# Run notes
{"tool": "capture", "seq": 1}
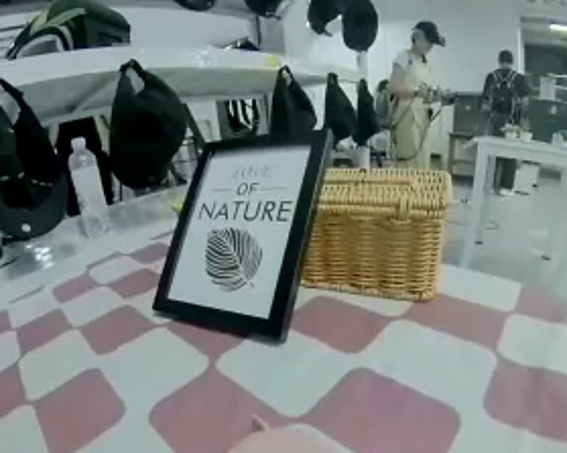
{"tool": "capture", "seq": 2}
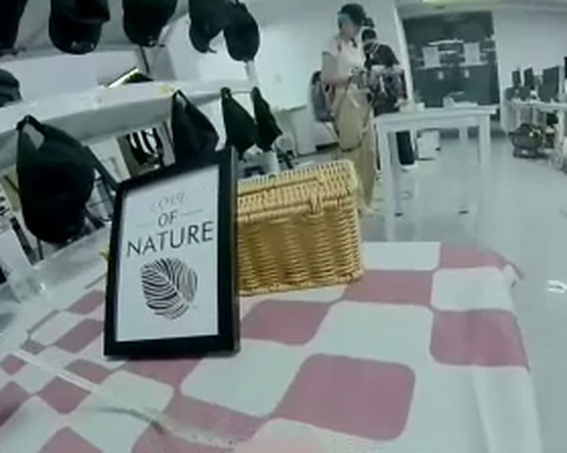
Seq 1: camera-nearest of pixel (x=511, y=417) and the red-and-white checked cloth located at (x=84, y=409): pixel (x=511, y=417)
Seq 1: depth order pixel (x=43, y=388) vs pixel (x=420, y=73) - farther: pixel (x=420, y=73)
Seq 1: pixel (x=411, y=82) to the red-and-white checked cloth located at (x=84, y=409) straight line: 2516 millimetres
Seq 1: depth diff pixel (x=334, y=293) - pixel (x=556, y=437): 184 millimetres
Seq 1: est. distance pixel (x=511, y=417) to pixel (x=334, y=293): 191 millimetres
